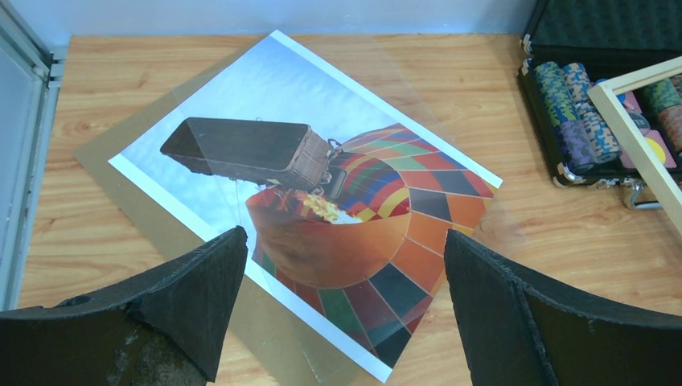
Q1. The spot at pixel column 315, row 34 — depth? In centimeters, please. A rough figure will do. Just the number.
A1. 53

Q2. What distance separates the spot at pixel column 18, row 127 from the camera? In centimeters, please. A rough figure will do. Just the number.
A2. 44

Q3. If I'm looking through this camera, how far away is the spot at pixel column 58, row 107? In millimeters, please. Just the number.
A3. 426

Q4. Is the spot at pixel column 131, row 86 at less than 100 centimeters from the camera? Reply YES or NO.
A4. YES

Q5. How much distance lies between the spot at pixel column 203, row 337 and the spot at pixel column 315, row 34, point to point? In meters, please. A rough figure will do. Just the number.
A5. 0.52

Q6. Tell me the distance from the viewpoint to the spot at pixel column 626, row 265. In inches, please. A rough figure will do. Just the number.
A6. 18

